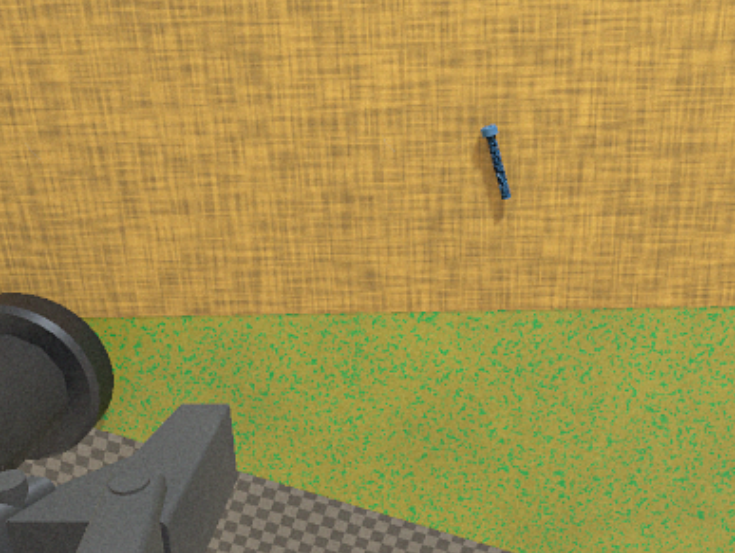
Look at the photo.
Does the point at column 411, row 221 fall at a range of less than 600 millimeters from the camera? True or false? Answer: True
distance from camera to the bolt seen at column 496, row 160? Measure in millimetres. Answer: About 325 millimeters
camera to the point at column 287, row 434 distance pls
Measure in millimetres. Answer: About 391 millimeters
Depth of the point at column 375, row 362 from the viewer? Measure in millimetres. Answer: About 372 millimeters
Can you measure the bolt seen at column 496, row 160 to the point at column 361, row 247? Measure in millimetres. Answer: About 79 millimeters
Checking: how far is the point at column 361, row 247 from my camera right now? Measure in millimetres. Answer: About 351 millimeters
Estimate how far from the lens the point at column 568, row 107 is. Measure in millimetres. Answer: About 320 millimeters
